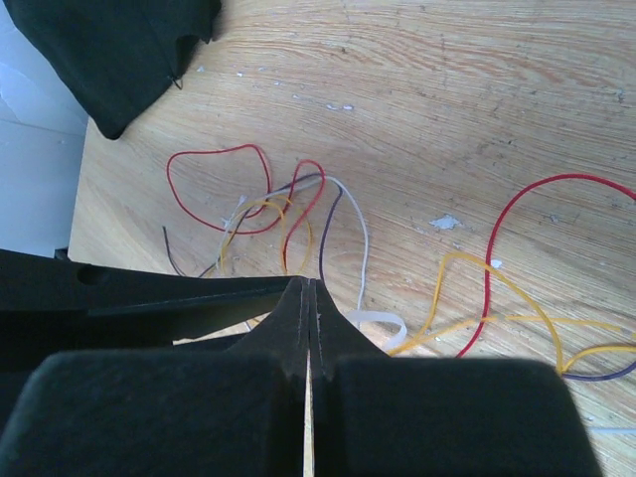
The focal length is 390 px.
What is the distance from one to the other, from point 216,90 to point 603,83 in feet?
1.007

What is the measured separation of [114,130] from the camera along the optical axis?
0.486m

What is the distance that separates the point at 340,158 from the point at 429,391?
0.815 ft

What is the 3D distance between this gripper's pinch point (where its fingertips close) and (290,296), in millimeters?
30

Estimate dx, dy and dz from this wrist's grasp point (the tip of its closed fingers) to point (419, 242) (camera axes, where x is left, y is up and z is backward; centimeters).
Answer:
(-6.4, 1.7, -8.2)

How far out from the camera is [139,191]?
467 millimetres

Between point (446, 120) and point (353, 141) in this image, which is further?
point (353, 141)

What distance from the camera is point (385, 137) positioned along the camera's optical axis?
0.247 metres

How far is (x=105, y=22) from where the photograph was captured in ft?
1.325

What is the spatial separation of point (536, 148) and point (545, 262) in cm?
5.6

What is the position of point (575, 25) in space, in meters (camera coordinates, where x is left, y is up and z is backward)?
(-0.120, 0.101, -0.181)

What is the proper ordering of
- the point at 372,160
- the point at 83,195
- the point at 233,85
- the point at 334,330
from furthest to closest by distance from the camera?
the point at 83,195, the point at 233,85, the point at 372,160, the point at 334,330

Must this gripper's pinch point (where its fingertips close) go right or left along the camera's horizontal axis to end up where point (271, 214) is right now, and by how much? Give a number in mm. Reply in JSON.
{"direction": "left", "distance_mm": 33}

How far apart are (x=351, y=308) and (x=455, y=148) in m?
0.120

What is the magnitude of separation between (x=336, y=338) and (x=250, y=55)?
0.315 metres

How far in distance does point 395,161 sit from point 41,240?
26.09 inches

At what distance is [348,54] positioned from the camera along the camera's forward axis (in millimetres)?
267

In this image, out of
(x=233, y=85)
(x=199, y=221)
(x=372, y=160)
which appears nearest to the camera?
(x=372, y=160)

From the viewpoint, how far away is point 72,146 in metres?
0.633

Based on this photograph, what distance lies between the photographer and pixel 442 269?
8.71 inches

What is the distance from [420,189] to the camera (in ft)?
0.758

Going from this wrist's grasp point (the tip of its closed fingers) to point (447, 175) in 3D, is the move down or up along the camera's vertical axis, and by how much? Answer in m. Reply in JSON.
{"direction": "up", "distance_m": 0.055}

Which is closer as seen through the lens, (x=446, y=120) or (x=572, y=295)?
(x=572, y=295)

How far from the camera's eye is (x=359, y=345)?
0.271ft

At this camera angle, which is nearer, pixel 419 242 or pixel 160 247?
pixel 419 242

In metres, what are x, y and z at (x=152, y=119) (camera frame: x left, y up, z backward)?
(0.194, 0.140, -0.449)

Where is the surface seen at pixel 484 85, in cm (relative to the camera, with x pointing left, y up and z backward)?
(-8.8, 8.3, -20.8)
